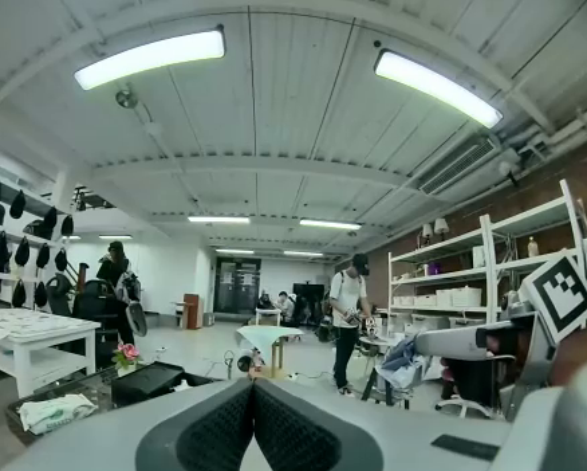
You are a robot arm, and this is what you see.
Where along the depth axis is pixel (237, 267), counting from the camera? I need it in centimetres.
approximately 542.8 centimetres
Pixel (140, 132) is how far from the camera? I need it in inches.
approximately 80.9 inches
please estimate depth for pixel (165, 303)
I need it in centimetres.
approximately 443.4 centimetres
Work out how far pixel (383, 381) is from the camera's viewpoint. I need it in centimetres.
approximately 115.3 centimetres
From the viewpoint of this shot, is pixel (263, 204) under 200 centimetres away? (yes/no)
no
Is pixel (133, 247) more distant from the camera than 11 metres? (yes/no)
no
